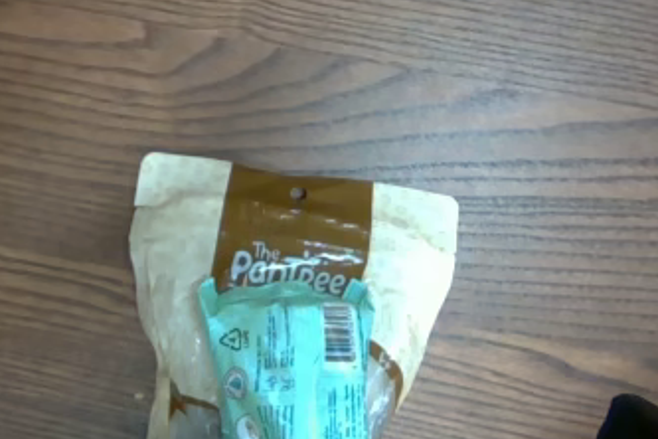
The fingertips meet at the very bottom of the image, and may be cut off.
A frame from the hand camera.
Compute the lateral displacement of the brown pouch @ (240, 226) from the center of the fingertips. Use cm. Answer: left: 1.9
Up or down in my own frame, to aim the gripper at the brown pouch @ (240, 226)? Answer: down
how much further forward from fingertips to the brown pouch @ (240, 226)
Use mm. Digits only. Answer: 186
